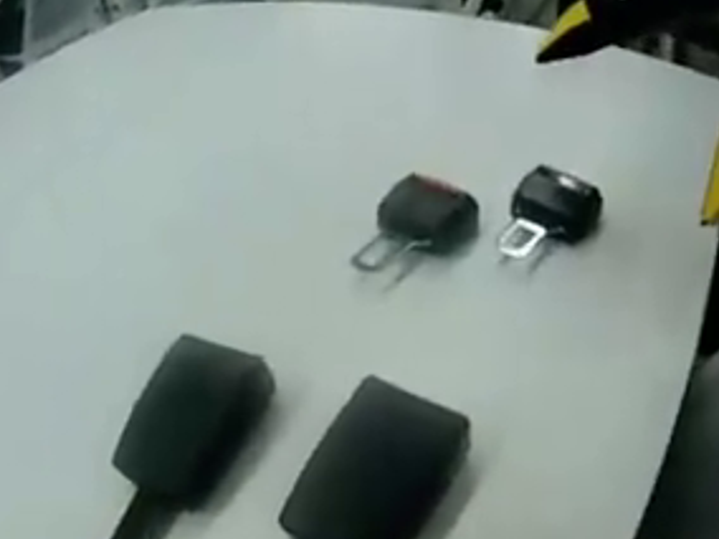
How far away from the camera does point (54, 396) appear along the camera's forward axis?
25.6cm

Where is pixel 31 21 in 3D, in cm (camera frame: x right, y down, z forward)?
(-108.6, -86.1, 142.3)

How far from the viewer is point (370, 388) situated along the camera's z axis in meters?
0.21

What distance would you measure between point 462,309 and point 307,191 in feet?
0.50

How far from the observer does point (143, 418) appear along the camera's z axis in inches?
8.30

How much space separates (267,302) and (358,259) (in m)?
0.06

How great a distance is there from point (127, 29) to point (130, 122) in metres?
0.46

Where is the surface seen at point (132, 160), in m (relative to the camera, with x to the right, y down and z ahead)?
(-0.199, -0.099, 0.439)

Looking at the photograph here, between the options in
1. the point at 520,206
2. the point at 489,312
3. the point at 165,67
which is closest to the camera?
the point at 489,312

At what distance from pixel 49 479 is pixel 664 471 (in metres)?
0.30

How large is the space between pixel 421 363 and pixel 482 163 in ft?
0.64

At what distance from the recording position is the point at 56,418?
0.24 m

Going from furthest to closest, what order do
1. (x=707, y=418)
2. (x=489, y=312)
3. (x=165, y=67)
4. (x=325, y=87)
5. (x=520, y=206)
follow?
(x=165, y=67), (x=325, y=87), (x=520, y=206), (x=489, y=312), (x=707, y=418)

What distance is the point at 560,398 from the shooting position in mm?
239

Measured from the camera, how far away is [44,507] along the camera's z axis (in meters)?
0.21

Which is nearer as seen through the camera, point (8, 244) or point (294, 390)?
point (294, 390)

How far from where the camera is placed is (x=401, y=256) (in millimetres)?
319

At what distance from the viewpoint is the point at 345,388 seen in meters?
0.25

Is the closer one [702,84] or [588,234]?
[588,234]

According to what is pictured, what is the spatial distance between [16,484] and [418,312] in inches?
9.11

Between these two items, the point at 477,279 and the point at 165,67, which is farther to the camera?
the point at 165,67

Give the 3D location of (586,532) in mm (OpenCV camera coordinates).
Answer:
(95, 107, 189)

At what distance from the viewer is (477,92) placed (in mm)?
491
